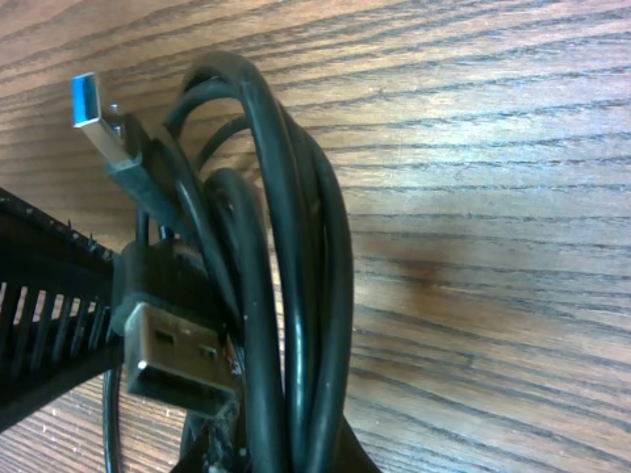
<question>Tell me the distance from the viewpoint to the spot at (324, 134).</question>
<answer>about 6.0in</answer>
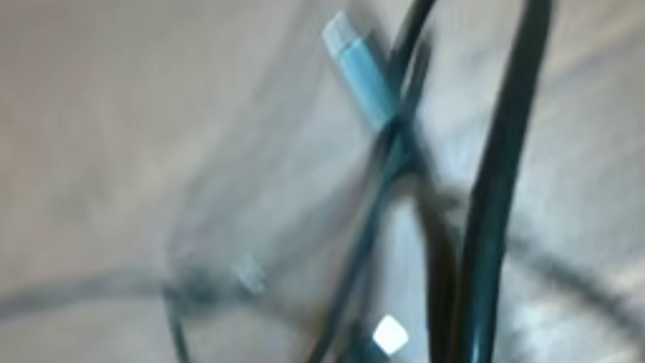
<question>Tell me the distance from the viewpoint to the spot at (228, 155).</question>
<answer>about 15.0in</answer>
